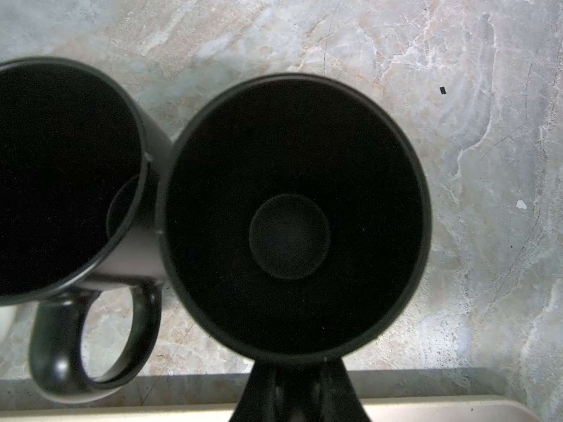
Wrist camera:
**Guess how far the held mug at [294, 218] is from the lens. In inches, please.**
Approx. 5.9 inches

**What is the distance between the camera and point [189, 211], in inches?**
Approx. 3.5 inches

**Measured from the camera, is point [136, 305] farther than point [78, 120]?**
Yep

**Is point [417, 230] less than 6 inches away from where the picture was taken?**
Yep

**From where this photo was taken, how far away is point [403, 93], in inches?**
Approx. 7.8 inches

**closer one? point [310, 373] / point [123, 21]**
Point [310, 373]

